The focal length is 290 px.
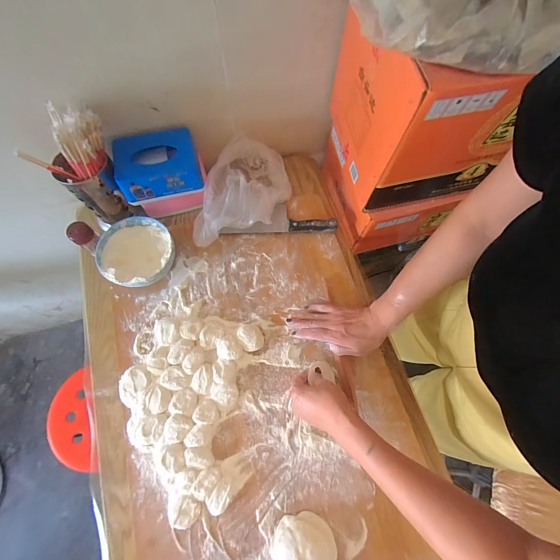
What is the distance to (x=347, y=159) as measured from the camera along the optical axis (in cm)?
62.4

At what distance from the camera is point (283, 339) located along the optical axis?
1.910ft

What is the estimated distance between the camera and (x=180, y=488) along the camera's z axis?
478mm

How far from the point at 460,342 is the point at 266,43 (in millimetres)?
611

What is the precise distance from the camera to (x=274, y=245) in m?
0.654

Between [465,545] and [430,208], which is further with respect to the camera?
[430,208]

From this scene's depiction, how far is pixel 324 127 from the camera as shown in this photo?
0.734 metres

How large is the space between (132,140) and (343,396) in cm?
61.4

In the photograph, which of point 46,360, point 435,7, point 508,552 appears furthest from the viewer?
point 46,360

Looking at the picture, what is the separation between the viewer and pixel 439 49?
12.90 inches

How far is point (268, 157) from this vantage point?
0.712 metres

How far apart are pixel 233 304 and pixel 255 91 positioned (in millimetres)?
442

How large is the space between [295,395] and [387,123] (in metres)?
0.440

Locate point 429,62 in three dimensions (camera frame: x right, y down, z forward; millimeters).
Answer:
(174, -252, 344)

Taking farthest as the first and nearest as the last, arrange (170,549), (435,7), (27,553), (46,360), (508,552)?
(46,360)
(27,553)
(170,549)
(435,7)
(508,552)

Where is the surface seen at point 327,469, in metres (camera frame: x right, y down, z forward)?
(0.083, 0.327, 0.501)

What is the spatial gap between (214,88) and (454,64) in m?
0.431

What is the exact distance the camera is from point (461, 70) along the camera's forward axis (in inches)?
13.40

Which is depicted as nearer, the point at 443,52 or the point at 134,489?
the point at 443,52

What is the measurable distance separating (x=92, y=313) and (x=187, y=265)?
0.219 m

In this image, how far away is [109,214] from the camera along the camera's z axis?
663 mm

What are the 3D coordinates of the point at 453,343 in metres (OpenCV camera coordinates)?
(0.291, 0.107, 0.488)

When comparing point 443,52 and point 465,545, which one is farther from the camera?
point 443,52
